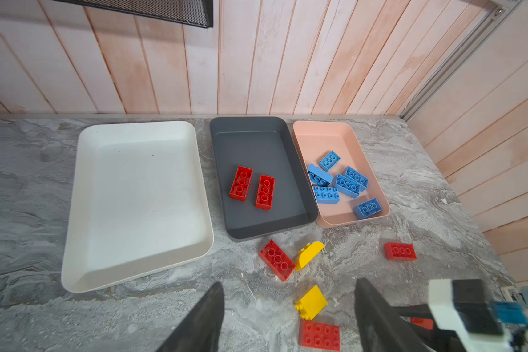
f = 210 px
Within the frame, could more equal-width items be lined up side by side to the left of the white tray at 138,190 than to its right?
no
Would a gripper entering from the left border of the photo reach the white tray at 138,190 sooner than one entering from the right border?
yes
